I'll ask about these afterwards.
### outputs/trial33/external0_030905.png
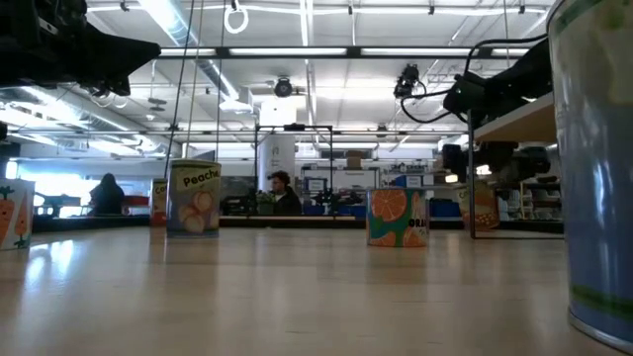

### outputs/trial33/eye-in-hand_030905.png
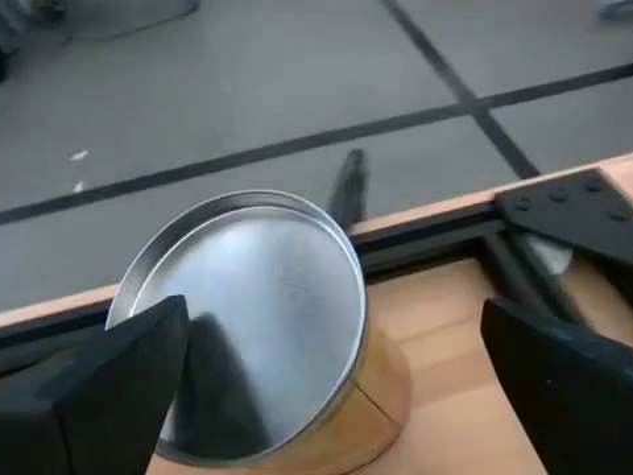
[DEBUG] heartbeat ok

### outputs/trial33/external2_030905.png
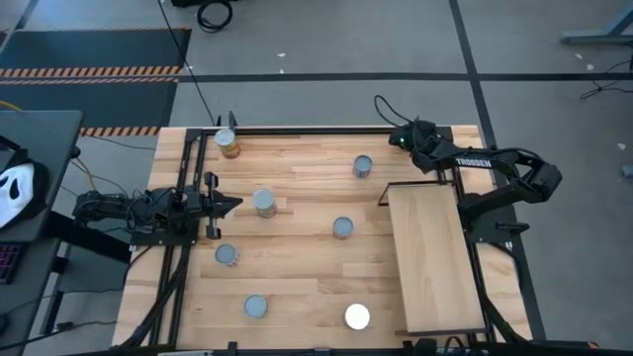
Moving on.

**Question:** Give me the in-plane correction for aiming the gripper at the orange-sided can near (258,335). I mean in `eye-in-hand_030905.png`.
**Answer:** Shift it 0.021 metres left and 0.003 metres down.

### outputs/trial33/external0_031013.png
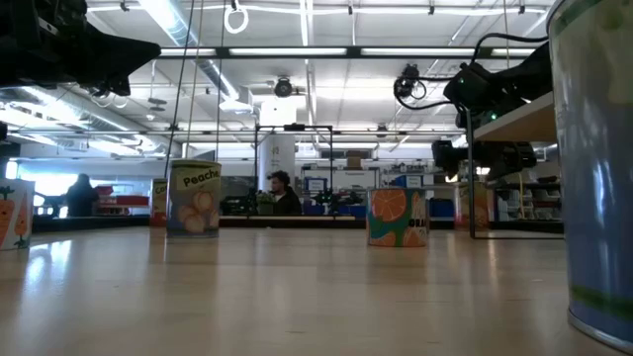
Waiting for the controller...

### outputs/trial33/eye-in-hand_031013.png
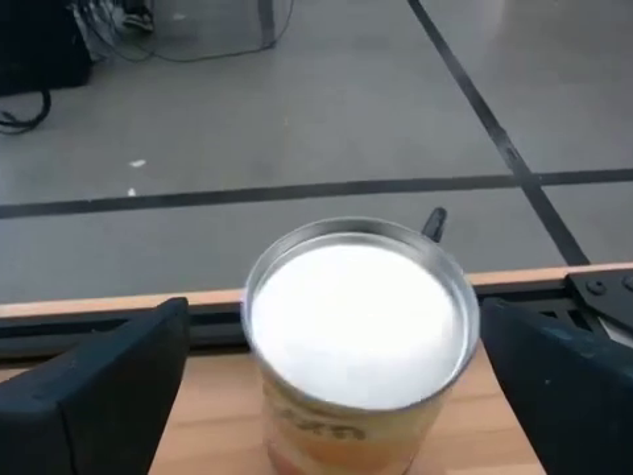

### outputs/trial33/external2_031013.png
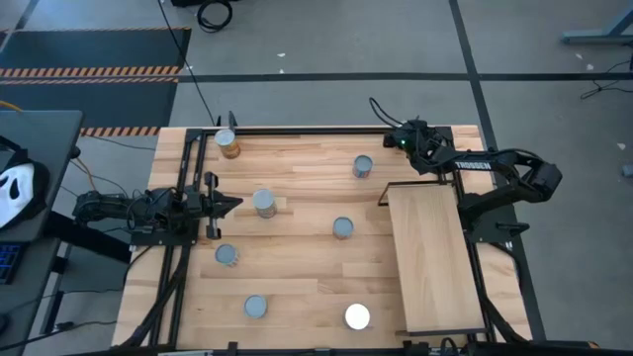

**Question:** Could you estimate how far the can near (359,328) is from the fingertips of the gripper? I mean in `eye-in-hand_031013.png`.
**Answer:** The gap is 0.019 metres.

